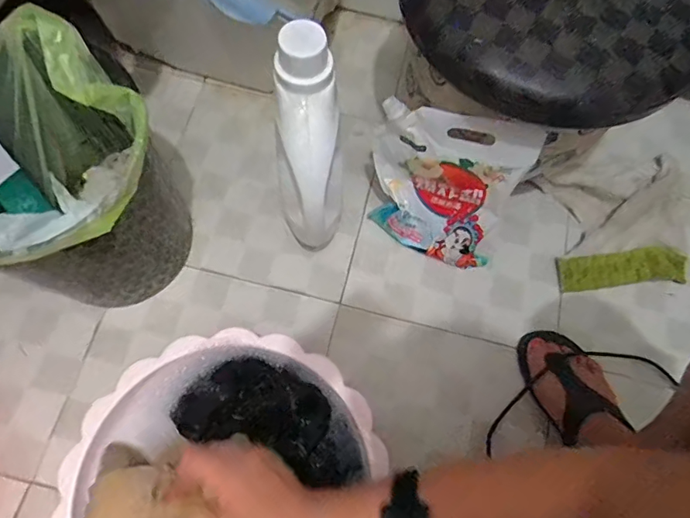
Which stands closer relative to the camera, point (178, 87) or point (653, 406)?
point (653, 406)

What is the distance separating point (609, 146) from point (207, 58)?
623 millimetres

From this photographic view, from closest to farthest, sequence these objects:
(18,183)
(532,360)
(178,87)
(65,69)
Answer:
(65,69) → (18,183) → (532,360) → (178,87)

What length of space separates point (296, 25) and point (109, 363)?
46.4cm

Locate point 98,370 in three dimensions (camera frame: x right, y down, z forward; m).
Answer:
(-0.313, 0.141, 0.626)

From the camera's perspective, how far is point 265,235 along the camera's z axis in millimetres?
692

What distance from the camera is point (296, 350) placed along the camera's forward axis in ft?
1.746

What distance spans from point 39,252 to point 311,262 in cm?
33.8

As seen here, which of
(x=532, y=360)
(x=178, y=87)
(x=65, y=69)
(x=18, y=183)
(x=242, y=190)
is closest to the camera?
(x=65, y=69)

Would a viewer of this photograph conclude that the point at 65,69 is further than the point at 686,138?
No

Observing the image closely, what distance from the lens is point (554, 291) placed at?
678 mm

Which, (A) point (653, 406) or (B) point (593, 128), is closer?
(B) point (593, 128)

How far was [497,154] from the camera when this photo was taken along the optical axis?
1.816 feet

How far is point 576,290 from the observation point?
67.8 cm

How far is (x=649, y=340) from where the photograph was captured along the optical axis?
65.9cm

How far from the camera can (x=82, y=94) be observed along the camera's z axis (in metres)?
0.478

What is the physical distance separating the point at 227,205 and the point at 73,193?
0.621ft

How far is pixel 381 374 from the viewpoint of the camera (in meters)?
0.632

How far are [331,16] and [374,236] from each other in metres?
0.416

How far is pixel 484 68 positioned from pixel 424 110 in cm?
8.6

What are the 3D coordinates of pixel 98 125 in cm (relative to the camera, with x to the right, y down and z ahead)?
(-30.4, -16.5, 60.9)

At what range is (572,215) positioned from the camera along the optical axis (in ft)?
2.318

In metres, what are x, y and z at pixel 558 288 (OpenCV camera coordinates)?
(0.301, 0.042, 0.679)
